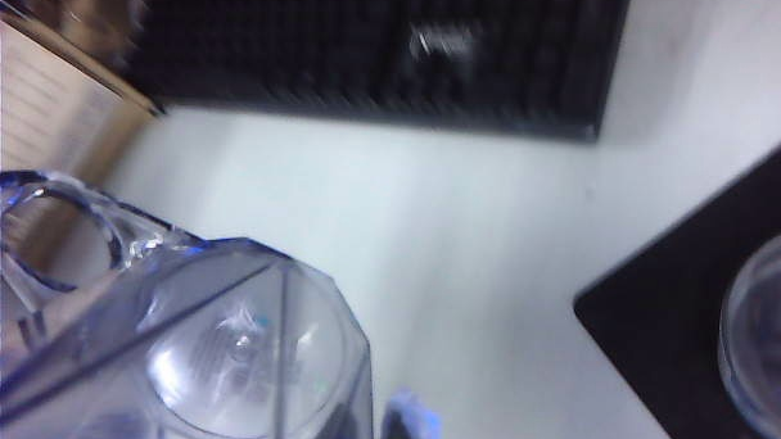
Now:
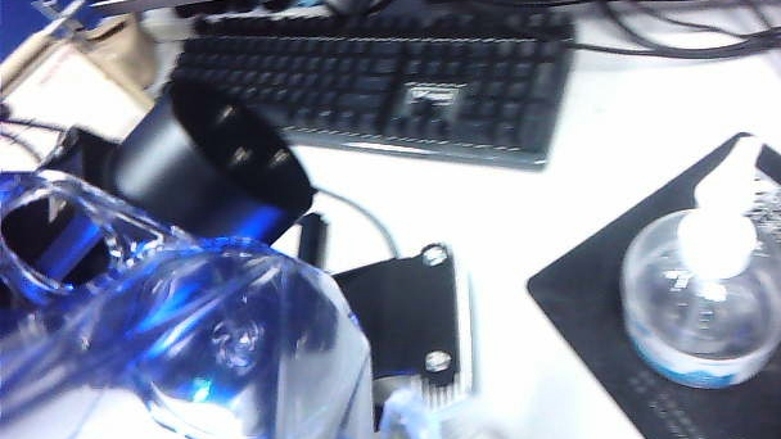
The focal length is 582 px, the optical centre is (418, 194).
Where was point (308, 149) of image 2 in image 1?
[298, 120]
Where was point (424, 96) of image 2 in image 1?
[431, 47]
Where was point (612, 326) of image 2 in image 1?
[699, 368]
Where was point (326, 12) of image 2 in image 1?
out of view
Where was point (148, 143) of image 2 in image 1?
moved
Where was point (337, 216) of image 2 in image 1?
[333, 208]
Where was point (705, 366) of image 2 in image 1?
out of view
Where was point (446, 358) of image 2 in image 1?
out of view
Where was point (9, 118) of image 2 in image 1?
out of view
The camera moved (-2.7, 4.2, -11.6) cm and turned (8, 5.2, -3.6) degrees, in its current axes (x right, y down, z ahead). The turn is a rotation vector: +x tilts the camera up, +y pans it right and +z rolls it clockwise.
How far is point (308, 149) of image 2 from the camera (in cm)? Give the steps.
Match in image 1: (298, 120)
Lens distortion: small
Without the rotation = (298, 120) rotated by (-8, -5.2, 3.6) degrees = (245, 192)
Disparity in x = 245 - 308 = -63 px
Pixels from centre = 245 - 418 = -173 px
Depth = (focal length × move right - pixels from centre × move ahead) / disparity = (582 × (-2.7) - (-173) × (-11.6)) / (-63) = (-1571.4 - 2006.8) / (-63) = -3578.2 / (-63) = 56.8 cm
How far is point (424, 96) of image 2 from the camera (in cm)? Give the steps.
Match in image 1: (431, 47)
Lens distortion: small
Without the rotation = (431, 47) rotated by (-8, -5.2, 3.6) degrees = (385, 130)
Disparity in x = 385 - 424 = -39 px
Pixels from centre = 385 - 418 = -33 px
Depth = (focal length × move right - pixels from centre × move ahead) / disparity = (582 × (-2.7) - (-33) × (-11.6)) / (-39) = (-1571.4 - 382.8) / (-39) = -1954.2 / (-39) = 50.1 cm
